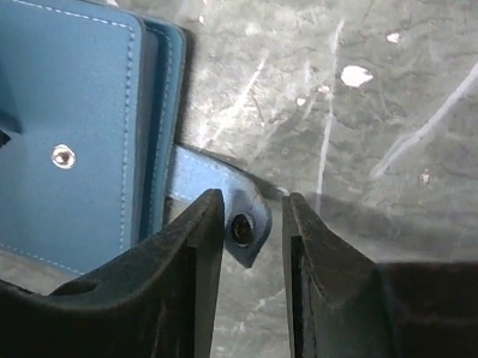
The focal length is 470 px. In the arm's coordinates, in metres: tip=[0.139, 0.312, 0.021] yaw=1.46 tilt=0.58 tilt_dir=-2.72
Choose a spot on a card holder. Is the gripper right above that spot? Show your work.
Card holder: pixel (73, 75)
Where the gripper would land: (273, 181)
Error right in the picture ≈ -0.057 m
Error up in the picture ≈ 0.037 m
Picture right, in the arm's axes = (cos(yaw), sin(yaw)) = (cos(1.46), sin(1.46)) = (0.111, 0.994)
Picture up, in the arm's axes = (-sin(yaw), cos(yaw)) = (-0.994, 0.111)
Move = error right · picture right + error up · picture up = -0.057 · (0.111, 0.994) + 0.037 · (-0.994, 0.111) = (-0.043, -0.053) m
New position = tip + move = (0.139, 0.312) + (-0.043, -0.053) = (0.096, 0.259) m
Distance to move = √((-0.043)² + (-0.053)²) = 0.068 m
Lined up (within 0.02 m)? 0.068 ≥ 0.02, so no
